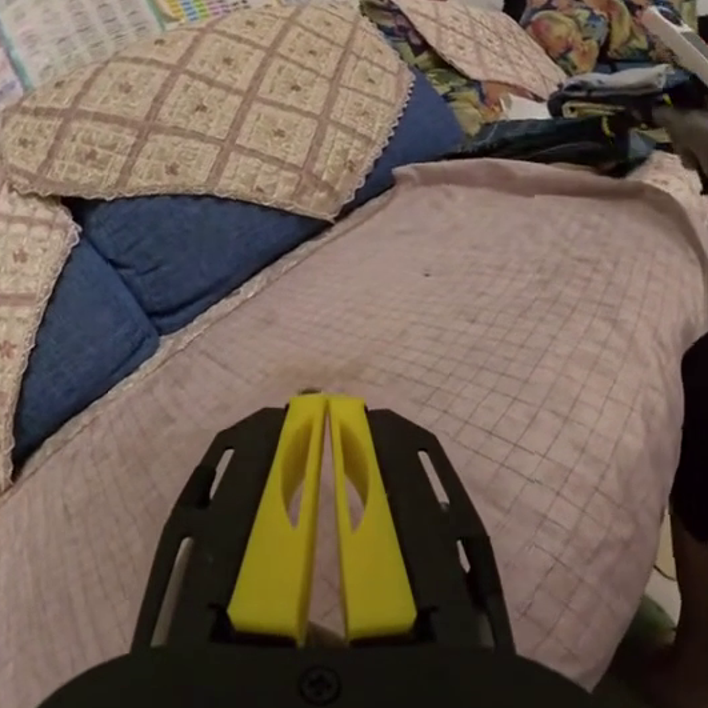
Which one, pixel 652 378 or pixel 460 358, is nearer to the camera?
pixel 652 378

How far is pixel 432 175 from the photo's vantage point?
1.210 m

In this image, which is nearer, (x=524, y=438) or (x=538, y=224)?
(x=524, y=438)

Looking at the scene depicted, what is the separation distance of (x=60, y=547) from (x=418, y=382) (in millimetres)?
687

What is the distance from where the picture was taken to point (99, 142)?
3.011 ft

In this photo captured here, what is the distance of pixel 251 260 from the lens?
46.55 inches

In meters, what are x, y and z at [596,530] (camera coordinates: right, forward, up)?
(0.237, 0.292, -0.160)

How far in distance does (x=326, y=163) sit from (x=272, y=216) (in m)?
0.279

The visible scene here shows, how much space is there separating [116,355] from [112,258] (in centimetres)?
31.0

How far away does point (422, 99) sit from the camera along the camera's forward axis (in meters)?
1.494

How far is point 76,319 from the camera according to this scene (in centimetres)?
88.1

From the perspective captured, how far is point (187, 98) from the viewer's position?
1.026 m

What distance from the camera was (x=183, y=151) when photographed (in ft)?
3.354

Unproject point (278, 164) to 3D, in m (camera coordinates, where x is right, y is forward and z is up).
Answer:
(-0.239, 1.146, 0.629)

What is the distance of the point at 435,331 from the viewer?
0.605 m

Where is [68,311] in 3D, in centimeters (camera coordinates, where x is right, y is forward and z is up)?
(-79.6, 86.7, 14.3)

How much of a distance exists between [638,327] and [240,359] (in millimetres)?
722

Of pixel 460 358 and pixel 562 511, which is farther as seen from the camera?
pixel 460 358

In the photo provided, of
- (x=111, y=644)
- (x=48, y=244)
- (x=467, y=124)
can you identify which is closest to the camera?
(x=111, y=644)

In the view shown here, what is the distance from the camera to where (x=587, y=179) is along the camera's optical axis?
80.5 cm

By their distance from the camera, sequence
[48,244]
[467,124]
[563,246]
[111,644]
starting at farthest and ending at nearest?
[467,124] → [48,244] → [563,246] → [111,644]

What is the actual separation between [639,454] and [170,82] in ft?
5.034

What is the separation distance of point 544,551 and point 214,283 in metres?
1.124
